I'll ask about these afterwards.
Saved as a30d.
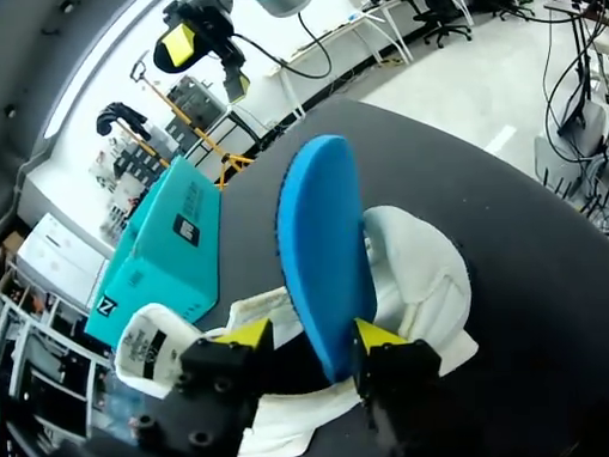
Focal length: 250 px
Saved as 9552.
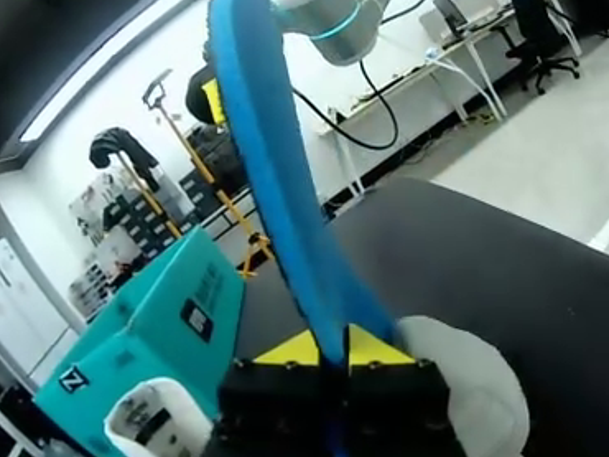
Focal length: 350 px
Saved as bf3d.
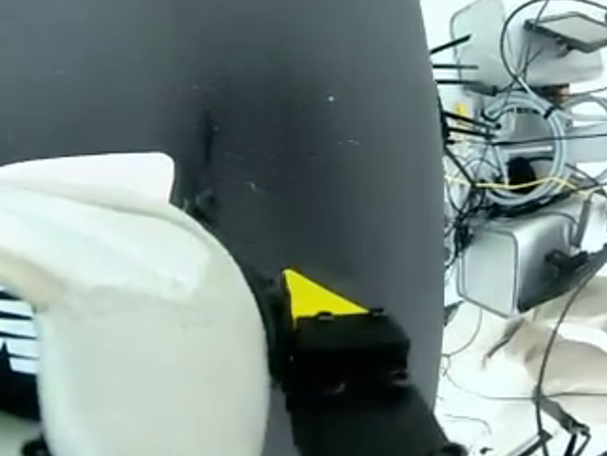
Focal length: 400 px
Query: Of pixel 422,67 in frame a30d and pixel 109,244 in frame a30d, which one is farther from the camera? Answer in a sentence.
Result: My answer is pixel 109,244 in frame a30d.
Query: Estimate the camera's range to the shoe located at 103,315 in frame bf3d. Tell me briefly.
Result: 0.06 meters, roughly.
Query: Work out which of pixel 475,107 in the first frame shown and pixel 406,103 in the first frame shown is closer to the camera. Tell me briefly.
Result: Pixel 475,107 in the first frame shown.
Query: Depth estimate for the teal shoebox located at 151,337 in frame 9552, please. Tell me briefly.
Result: Estimated at 0.35 meters.
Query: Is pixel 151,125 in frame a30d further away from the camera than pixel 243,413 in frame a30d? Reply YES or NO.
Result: YES.
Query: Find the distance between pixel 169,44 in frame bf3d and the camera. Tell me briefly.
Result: Somewhere near 0.18 meters.
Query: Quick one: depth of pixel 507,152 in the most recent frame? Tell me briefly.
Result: Maybe 0.95 meters.
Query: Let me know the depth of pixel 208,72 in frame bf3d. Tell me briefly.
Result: Approximately 0.19 meters.
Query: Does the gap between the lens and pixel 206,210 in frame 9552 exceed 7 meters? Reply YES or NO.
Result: NO.
